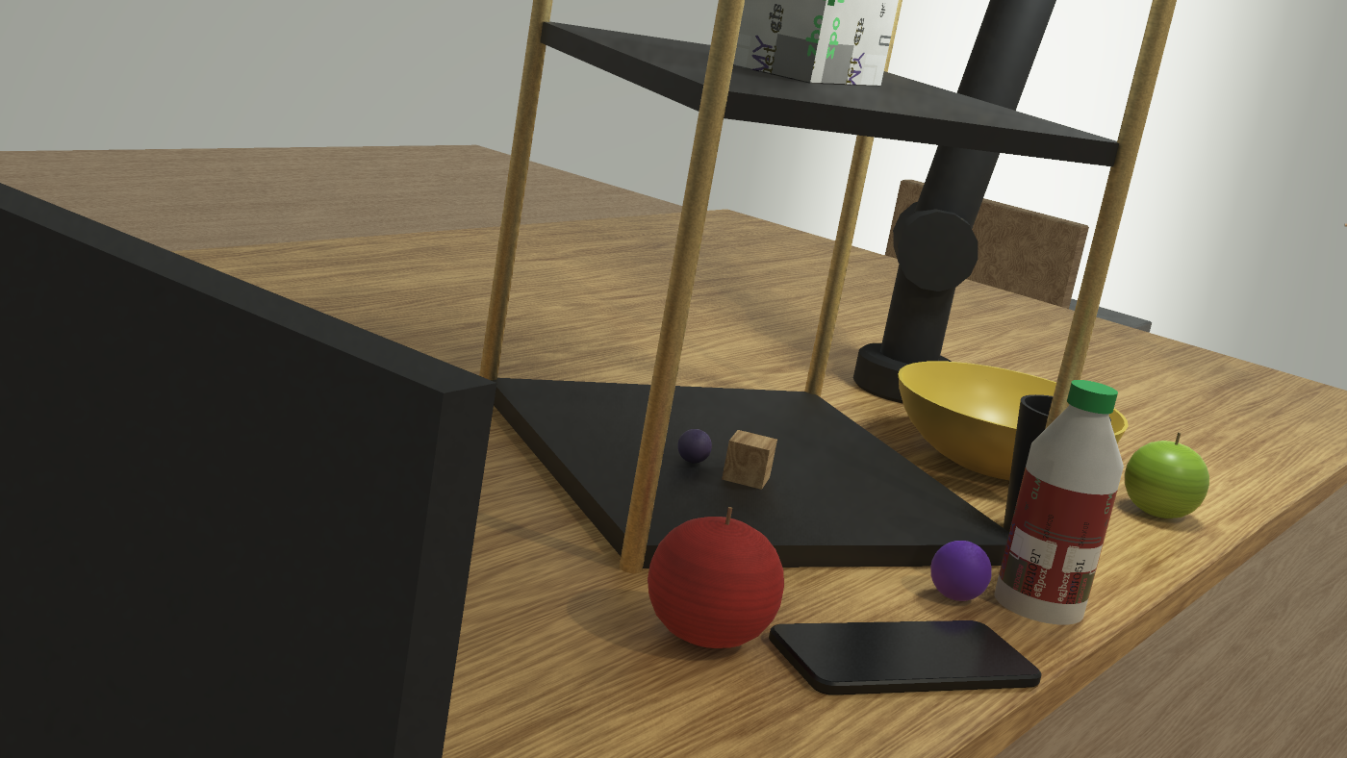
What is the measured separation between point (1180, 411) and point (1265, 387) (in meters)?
0.24

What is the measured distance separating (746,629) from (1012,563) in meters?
0.24

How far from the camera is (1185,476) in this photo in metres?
1.25

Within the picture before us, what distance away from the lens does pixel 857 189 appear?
1.35 metres

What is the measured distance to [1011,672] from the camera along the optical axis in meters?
0.92

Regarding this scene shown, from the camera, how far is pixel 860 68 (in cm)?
111.7

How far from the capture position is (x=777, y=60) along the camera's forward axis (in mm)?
1079

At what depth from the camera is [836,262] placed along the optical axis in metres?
1.37

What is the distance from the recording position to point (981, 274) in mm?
3742

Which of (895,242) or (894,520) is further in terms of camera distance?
(895,242)

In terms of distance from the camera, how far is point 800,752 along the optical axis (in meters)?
0.81

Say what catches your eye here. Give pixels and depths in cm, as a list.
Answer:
- phone [902,657]: 91.8 cm

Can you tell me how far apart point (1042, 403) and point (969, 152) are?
0.33 metres

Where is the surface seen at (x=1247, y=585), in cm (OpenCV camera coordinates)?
(123.0, 44.2, 335.7)

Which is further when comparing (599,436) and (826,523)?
(599,436)

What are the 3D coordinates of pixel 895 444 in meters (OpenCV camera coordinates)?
(0.191, 0.057, 1.350)

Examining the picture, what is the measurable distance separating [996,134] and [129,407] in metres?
0.66

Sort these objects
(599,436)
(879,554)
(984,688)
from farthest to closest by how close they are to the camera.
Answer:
(599,436) → (879,554) → (984,688)
